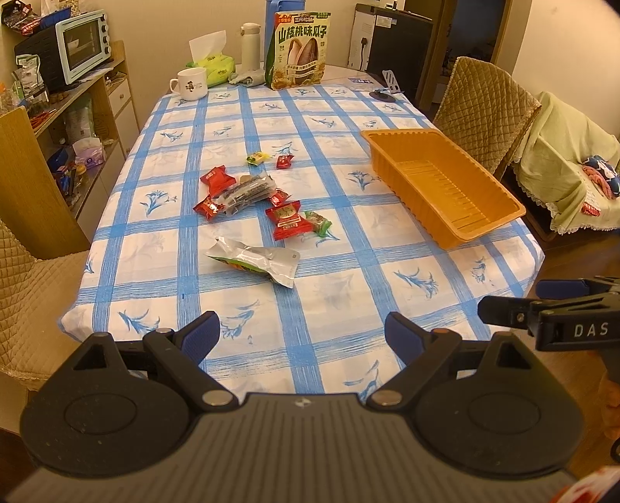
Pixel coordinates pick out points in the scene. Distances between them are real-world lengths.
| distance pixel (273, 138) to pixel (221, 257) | 13.0 inches |
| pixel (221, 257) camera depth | 13.2 inches |
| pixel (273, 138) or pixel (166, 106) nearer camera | pixel (273, 138) |
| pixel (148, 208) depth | 16.3 inches |
